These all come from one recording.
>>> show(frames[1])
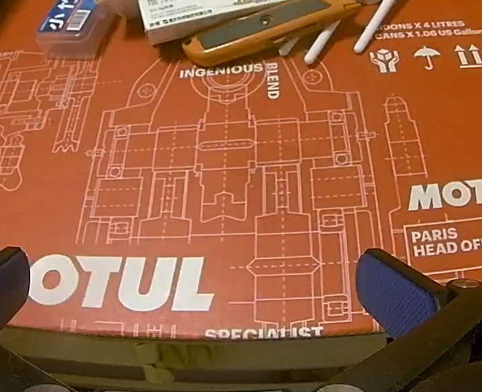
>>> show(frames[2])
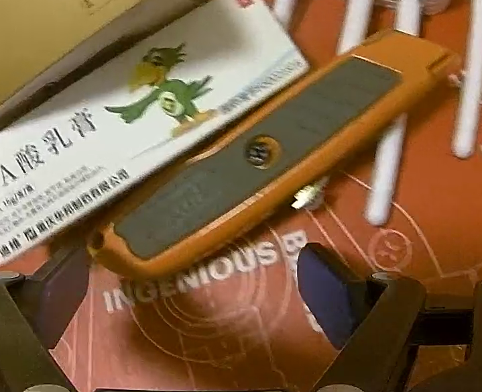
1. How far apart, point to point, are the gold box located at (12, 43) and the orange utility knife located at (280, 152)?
3.6 in
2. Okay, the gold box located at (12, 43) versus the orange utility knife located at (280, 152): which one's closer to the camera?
the gold box
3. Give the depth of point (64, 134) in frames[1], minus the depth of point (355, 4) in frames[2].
7.8 in
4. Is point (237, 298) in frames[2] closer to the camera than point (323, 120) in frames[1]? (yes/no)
yes
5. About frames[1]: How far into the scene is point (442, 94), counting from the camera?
14.0 in
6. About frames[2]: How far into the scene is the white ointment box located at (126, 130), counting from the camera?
6.2 in
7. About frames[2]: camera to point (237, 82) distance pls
6.5 in
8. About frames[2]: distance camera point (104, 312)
7.3 in
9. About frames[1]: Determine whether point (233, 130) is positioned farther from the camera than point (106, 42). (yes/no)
no
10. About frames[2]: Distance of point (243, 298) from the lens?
7.0 in
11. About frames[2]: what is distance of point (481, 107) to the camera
7.2 in
